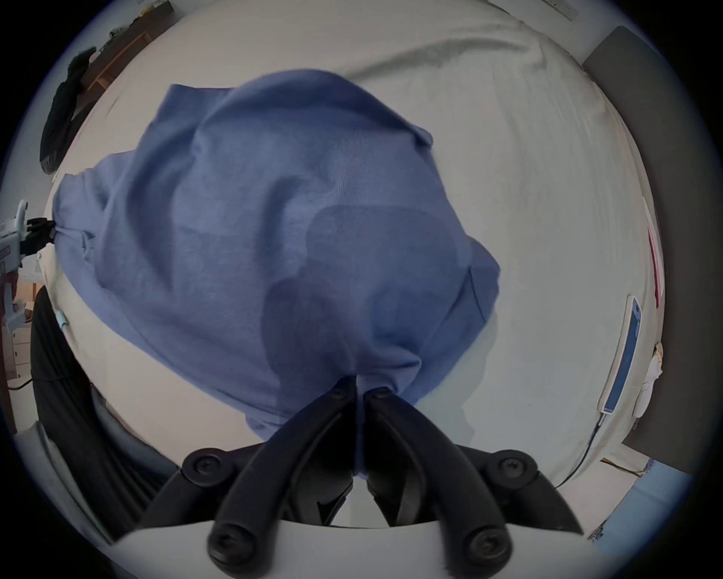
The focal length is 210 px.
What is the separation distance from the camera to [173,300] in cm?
12.6

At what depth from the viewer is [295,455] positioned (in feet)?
0.163

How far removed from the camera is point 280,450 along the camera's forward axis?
0.168ft

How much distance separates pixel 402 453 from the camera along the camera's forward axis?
2.25 inches

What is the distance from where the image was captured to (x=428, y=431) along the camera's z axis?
0.062 metres
